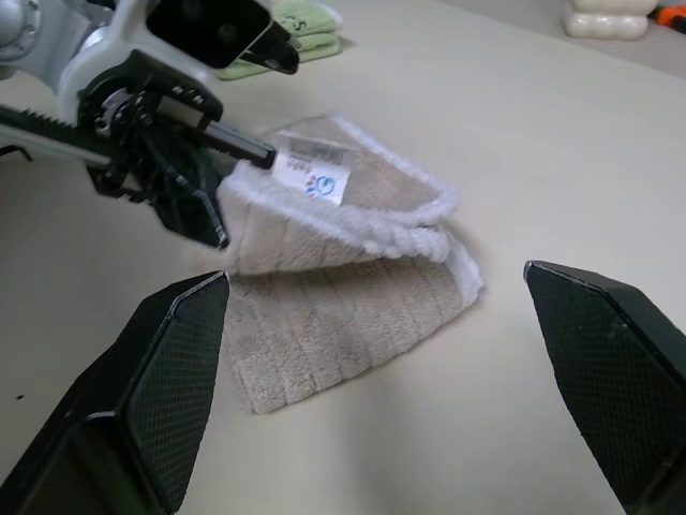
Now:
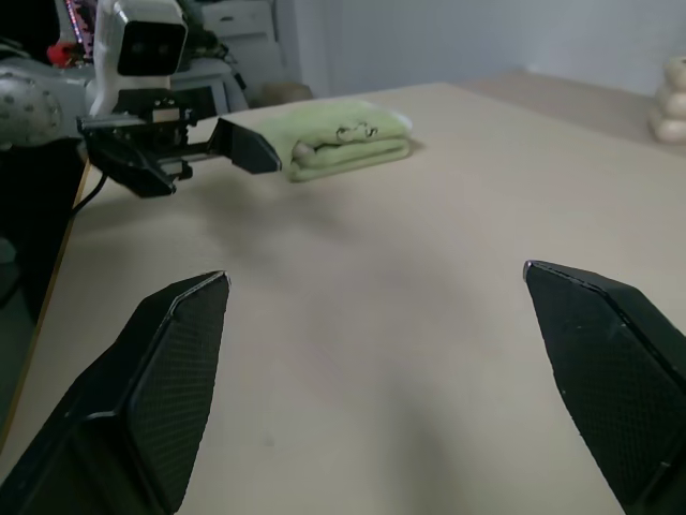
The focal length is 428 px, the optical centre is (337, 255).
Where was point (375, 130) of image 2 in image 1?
[303, 23]
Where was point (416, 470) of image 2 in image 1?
[367, 305]
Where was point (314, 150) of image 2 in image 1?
hidden
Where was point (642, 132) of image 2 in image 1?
[555, 27]
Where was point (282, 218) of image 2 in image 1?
hidden
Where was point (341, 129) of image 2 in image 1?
hidden
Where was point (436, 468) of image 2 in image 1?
[384, 302]
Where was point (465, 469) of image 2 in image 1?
[407, 300]
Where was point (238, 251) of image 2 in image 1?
hidden
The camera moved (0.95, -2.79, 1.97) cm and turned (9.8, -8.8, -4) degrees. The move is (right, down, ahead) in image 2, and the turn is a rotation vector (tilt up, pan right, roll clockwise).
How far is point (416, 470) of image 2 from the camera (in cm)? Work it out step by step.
Match in image 1: (367, 305)
Lens distortion: small
Without the rotation = (367, 305) rotated by (-9.8, 8.8, 4) degrees = (430, 388)
Parallax in y = 388 - 470 = -82 px
Pixels from centre = 388 - 255 = 133 px
Depth = (focal length * move down - pixels from centre * move ahead) / parallax = (428 * (-2.79) - 133 * 1.97) / (-82) = (-1194.12 - 262.01) / (-82) = -1456.13 / (-82) = 17.8 cm
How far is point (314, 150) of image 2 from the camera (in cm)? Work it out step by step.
Match in image 1: hidden, so can't triangulate
Estimated depth: about 43.5 cm
